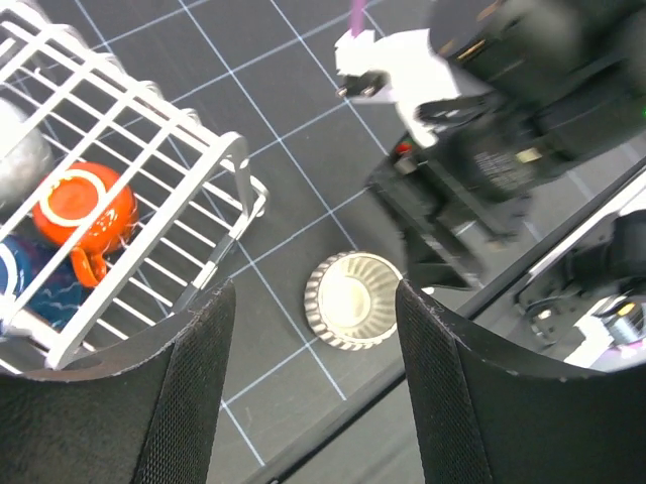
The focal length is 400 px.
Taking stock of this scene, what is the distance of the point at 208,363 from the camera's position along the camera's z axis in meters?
0.11

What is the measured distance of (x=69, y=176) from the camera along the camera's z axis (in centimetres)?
33.3

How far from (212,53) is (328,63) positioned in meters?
0.15

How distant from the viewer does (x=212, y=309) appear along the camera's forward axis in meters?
0.12

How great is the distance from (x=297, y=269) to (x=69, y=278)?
0.721 feet

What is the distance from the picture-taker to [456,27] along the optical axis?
0.573 ft

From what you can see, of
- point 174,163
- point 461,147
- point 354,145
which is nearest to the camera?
point 461,147

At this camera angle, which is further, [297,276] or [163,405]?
[297,276]

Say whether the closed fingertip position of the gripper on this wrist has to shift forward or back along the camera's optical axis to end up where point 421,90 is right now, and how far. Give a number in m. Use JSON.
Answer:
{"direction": "forward", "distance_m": 0.080}

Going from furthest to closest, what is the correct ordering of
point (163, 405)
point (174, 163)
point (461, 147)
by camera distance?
point (174, 163) > point (461, 147) > point (163, 405)

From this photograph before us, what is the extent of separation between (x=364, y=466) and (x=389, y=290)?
0.18m

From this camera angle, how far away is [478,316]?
1.531ft

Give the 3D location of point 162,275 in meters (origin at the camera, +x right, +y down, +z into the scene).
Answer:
(-0.173, 0.034, 0.421)

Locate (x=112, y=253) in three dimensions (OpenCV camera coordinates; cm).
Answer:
(-21.6, 1.0, 40.2)

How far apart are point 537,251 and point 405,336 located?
43.8 centimetres

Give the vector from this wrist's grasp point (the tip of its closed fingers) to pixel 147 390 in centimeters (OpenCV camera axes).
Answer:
(-3.0, 0.9, -7.5)

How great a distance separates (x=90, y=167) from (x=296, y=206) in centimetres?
21.2

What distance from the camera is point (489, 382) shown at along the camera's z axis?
0.07m

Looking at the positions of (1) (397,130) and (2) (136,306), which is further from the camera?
(1) (397,130)

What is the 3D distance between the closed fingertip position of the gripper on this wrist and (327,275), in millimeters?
274

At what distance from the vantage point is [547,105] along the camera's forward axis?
0.610ft

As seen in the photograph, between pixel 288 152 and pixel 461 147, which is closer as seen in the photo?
pixel 461 147

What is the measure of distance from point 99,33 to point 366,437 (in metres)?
0.56

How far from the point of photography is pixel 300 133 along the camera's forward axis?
1.597 ft

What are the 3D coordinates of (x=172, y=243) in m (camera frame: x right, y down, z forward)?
(-0.164, -0.001, 0.428)

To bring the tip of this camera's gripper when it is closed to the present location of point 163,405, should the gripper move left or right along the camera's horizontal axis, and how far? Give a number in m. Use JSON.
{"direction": "left", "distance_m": 0.030}

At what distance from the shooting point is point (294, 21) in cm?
52.3
